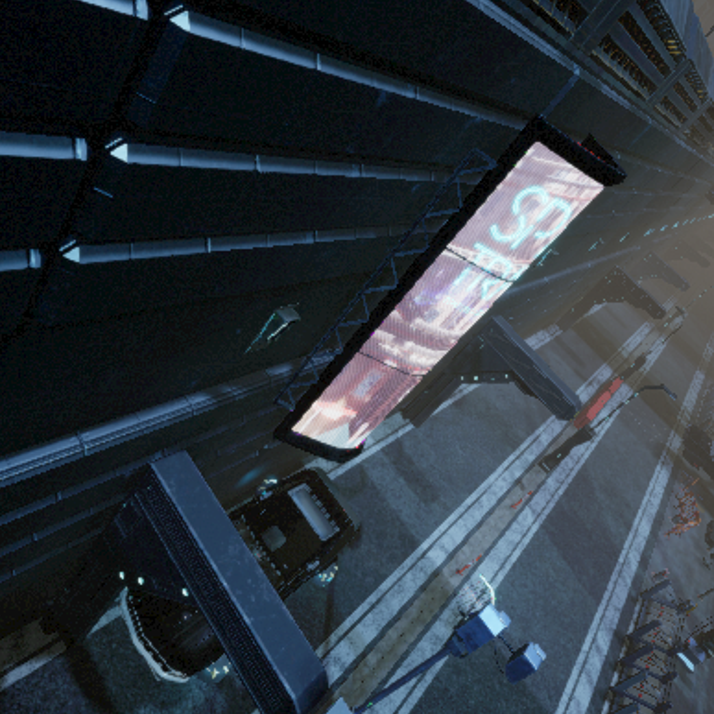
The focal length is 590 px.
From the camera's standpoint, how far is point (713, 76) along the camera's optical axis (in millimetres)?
16561

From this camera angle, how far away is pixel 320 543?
12998 millimetres

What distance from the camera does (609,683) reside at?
18.2 meters

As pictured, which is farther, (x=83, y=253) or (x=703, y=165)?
(x=703, y=165)

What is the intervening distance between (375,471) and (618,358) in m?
24.9

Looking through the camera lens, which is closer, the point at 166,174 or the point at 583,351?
the point at 166,174

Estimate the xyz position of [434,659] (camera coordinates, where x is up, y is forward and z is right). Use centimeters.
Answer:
(-483, 1054, 129)

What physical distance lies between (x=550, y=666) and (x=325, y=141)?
16.9 meters

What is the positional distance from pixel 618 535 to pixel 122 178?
24.2 meters

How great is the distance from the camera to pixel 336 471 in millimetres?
17376

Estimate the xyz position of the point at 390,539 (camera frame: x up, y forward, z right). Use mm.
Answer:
(-4771, 16917, 923)

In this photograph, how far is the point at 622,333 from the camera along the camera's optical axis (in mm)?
41179

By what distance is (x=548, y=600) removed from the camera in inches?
746

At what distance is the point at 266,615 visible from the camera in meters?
8.02

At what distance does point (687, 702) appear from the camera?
1958 centimetres

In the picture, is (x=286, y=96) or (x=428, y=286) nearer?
(x=286, y=96)

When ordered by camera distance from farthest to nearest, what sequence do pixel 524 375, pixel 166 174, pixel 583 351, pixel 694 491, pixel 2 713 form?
pixel 583 351
pixel 694 491
pixel 524 375
pixel 2 713
pixel 166 174

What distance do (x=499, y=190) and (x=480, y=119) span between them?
8.51 ft

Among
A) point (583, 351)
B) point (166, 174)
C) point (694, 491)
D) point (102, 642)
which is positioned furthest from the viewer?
point (583, 351)

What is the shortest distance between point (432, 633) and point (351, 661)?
8.56 ft

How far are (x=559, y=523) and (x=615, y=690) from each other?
207 inches

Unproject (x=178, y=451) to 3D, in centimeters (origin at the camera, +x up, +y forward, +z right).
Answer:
(-126, 877, -253)

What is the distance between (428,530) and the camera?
59.0 ft
